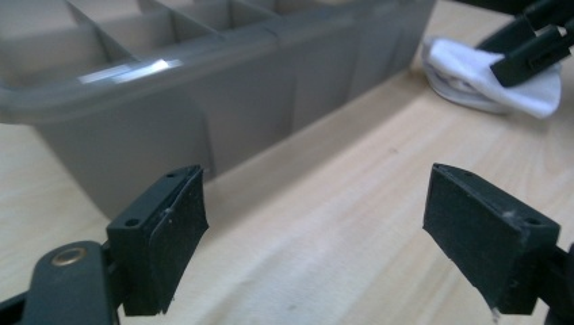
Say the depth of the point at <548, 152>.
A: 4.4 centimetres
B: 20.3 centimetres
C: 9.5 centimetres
B
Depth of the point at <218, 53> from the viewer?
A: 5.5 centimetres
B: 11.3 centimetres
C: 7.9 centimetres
B
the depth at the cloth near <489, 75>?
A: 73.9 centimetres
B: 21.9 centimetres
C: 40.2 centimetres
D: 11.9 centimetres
B
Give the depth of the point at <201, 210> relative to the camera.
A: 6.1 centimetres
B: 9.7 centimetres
B
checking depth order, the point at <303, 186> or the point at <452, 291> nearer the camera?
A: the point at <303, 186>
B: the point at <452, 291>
B
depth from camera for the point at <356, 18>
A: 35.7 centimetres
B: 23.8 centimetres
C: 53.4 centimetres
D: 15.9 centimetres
D
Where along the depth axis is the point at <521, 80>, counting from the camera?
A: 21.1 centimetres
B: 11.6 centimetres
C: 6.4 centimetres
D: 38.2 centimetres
A
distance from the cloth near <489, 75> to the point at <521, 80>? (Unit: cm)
2.1 centimetres
